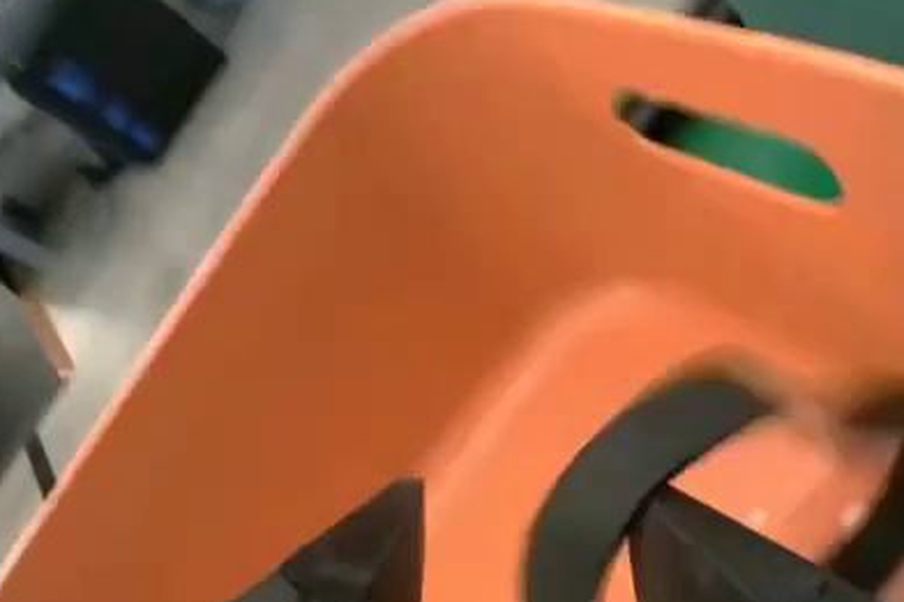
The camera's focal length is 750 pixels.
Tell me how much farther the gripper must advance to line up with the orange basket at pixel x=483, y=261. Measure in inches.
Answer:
6.1
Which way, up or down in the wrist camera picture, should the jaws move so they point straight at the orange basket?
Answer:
up
